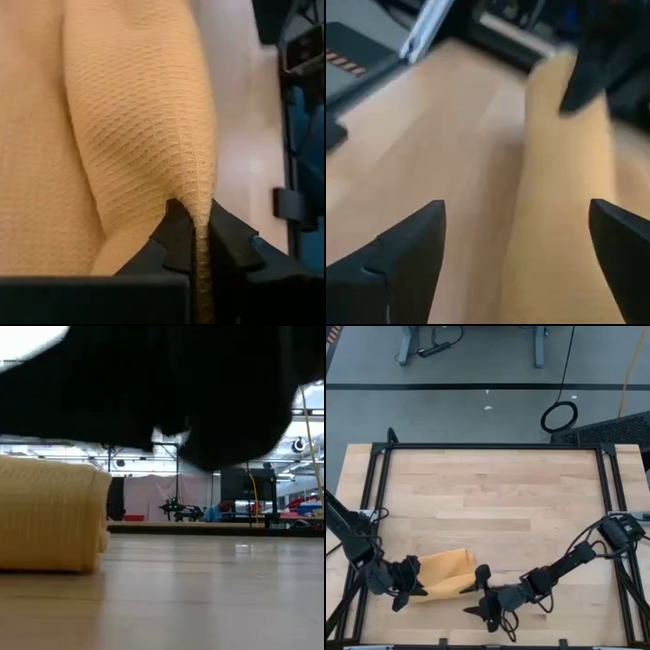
With respect to the gripper tips, the lateral displacement of the towel @ (570,185) is 3.4 centimeters to the right.
The approach depth from the fingertips to the towel @ (570,185) is about 5.2 centimeters.
